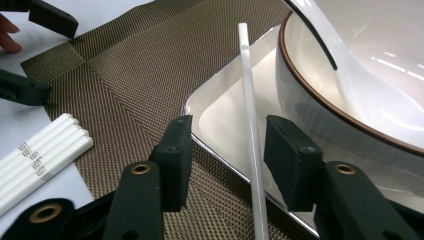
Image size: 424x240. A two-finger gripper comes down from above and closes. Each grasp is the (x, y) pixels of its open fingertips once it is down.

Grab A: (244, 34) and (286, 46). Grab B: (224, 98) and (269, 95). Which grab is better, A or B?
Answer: B

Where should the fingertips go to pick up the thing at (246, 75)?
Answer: [[226, 85], [264, 83]]

